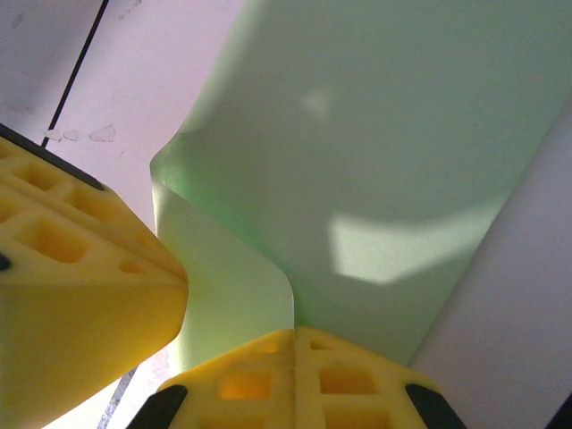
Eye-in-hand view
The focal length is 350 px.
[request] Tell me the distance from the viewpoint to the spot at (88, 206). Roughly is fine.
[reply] Looks like 9cm.
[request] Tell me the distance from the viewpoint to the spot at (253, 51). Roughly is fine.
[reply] Looks like 11cm.
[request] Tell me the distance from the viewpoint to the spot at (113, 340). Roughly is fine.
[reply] Looks like 7cm.
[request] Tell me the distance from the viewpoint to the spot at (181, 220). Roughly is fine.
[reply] Looks like 12cm.
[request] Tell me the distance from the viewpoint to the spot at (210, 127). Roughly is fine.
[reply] Looks like 12cm.
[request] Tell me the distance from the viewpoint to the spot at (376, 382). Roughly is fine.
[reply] Looks like 7cm.
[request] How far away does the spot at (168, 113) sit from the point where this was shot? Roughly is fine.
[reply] 13cm from the camera.
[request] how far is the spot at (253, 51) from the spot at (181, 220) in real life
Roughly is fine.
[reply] About 6cm, straight-line.
